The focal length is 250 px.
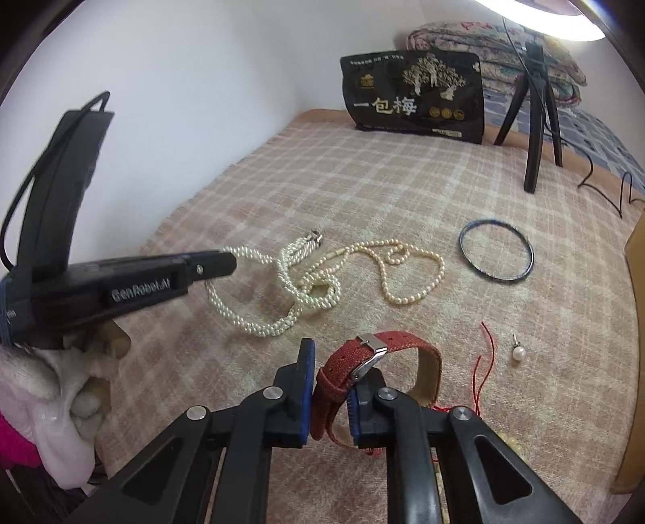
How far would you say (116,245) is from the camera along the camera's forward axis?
30.9 cm

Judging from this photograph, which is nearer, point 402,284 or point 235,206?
point 402,284

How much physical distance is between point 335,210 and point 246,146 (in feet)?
1.07

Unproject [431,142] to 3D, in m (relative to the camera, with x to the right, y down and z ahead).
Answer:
(0.159, -0.205, 0.305)

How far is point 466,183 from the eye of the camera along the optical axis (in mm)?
229

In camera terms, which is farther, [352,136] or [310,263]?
[352,136]

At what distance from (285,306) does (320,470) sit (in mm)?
123

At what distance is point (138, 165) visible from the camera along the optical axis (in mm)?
291

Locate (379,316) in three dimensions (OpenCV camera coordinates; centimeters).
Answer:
(3.8, 2.5, 16.6)

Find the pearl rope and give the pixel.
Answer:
[282, 290]

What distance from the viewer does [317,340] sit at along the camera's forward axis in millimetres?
168

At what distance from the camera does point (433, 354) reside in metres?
0.10

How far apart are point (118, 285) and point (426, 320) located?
0.556ft

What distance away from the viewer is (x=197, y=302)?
22.2cm

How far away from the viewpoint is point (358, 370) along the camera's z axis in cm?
8.1

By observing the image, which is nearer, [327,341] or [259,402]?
[259,402]

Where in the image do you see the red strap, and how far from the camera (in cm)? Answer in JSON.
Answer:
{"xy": [343, 379], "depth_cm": 8.0}

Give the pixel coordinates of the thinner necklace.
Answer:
[403, 266]

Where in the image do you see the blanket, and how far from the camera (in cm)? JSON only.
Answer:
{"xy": [403, 181], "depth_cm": 25.4}

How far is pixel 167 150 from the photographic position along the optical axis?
12.60 inches

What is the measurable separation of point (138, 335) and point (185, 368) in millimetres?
105
